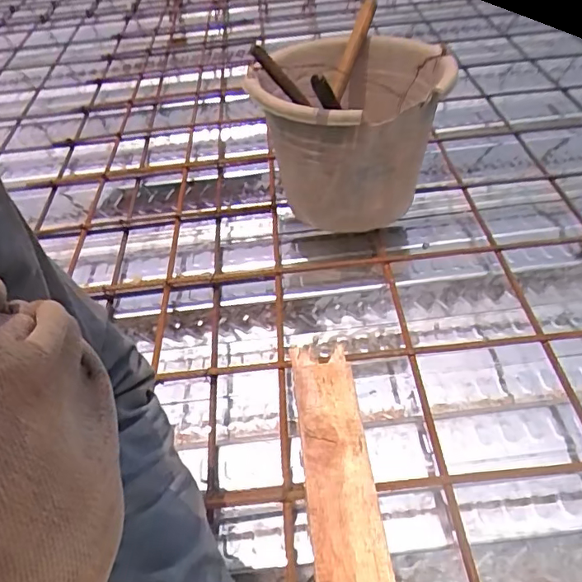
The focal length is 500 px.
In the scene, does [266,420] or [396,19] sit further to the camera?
[396,19]

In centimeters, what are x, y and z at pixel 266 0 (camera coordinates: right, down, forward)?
(-5.6, -67.4, 115.4)

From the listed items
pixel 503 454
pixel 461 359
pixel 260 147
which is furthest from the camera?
pixel 260 147

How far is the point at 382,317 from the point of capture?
0.686 meters

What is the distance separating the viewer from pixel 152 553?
28.4 centimetres

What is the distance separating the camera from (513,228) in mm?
742

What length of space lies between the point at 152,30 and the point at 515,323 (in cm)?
124.2

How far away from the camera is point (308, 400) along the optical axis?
1.566ft

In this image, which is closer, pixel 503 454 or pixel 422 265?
pixel 503 454

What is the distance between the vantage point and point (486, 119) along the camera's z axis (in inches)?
37.37

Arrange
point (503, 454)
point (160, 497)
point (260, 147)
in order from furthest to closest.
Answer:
1. point (260, 147)
2. point (503, 454)
3. point (160, 497)

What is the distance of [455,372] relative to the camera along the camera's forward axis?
24.53 inches

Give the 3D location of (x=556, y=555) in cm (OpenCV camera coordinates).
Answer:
(24.1, 24.1, 45.3)

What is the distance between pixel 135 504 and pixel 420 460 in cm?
31.6

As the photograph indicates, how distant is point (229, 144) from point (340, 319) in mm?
554

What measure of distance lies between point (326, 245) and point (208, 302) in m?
0.209

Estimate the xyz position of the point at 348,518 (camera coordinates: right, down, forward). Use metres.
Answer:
(0.046, 0.183, 0.400)

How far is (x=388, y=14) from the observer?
122.5 cm

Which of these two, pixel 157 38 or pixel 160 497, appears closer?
pixel 160 497

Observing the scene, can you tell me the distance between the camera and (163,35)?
4.601 ft

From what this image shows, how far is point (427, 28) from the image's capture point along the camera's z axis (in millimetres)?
1238

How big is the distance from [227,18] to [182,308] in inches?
40.10

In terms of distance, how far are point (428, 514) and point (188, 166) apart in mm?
661
